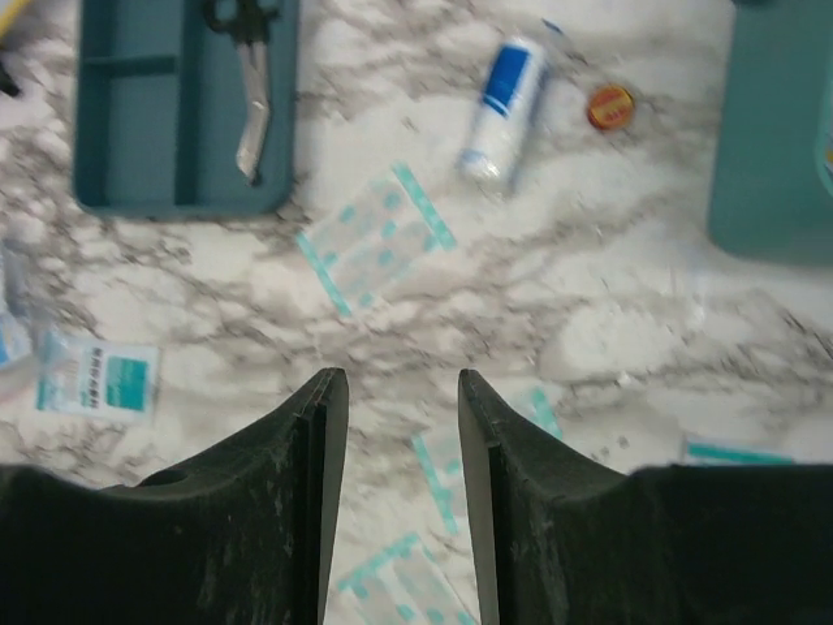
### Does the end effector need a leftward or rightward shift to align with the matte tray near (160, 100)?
Left.

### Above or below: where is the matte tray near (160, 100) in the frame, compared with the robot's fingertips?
Above.

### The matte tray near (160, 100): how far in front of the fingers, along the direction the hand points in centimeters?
27.4 cm.

